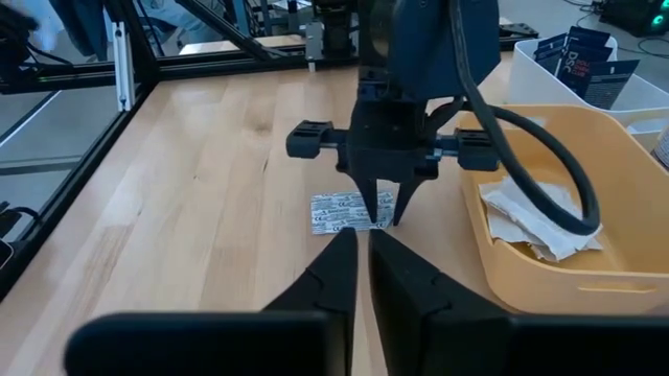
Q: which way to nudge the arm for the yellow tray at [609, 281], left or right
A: Right.
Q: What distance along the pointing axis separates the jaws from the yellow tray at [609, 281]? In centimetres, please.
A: Around 8.0 centimetres.
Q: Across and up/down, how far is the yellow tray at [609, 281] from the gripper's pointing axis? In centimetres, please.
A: 16.2 centimetres to the right, then 7.4 centimetres down.
